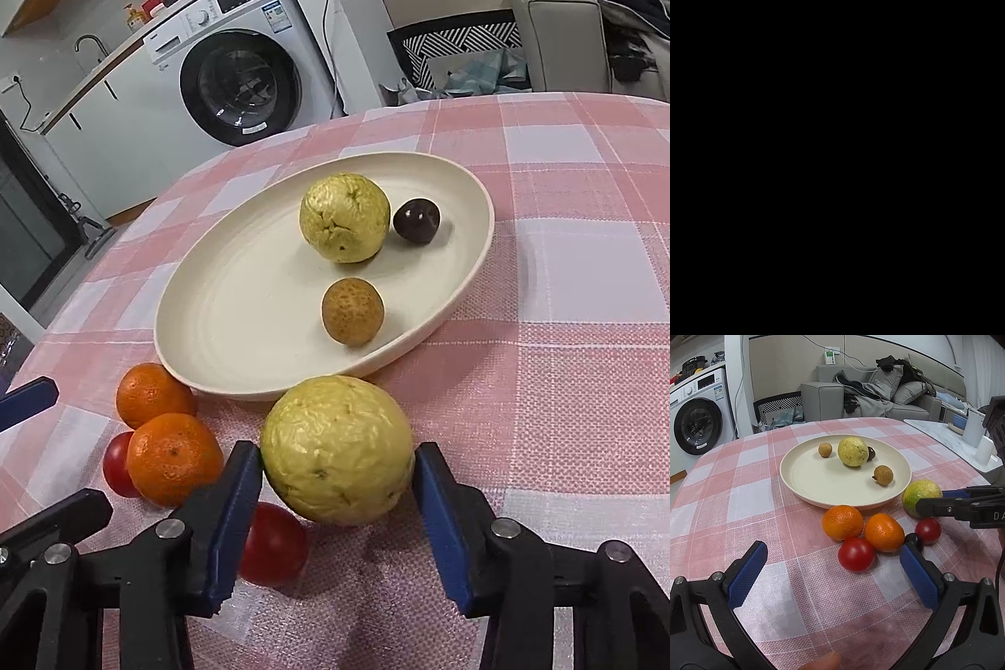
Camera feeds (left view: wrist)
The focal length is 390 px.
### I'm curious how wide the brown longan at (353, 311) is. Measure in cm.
2.7 cm

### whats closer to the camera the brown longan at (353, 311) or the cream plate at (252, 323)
the brown longan

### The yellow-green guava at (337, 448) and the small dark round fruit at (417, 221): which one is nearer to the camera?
the yellow-green guava

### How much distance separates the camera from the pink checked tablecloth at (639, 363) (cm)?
12.0 cm

